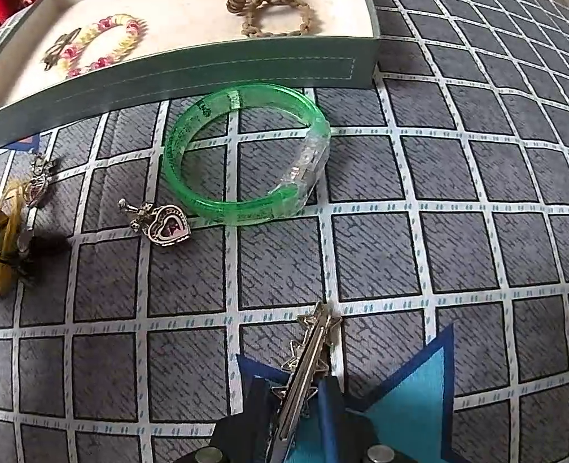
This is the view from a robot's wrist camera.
Looking through the camera, the point at (x=133, y=212) is about 15.5 centimeters away.
Looking through the camera, the point at (x=183, y=184) is about 14.6 centimeters away.
Looking through the camera, the tray at (x=187, y=81) is about 16.5 centimeters away.
Looking through the camera, the point at (x=290, y=226) is about 14.9 centimeters away.
Looking through the camera, the silver hair clip at (x=307, y=363) is about 12.1 centimeters away.
Looking through the camera, the point at (x=155, y=208) is about 15.3 centimeters away.
From the viewpoint of this photo, the point at (x=548, y=407) is 11.2 centimeters away.
In this image, the depth of the point at (x=154, y=37) is roughly 20.8 centimeters.
